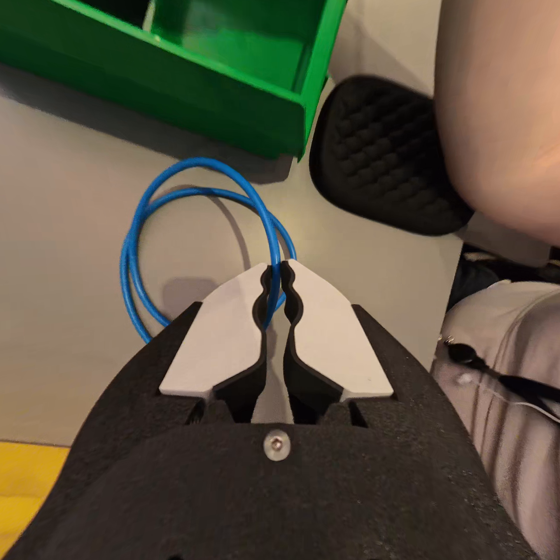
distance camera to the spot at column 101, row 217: 20cm.
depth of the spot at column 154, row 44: 11cm.
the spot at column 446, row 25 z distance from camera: 15cm.
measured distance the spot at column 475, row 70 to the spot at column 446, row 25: 3cm.
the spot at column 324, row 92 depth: 23cm.
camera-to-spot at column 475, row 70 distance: 15cm.
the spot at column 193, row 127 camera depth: 20cm.
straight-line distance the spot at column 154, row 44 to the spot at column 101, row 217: 14cm.
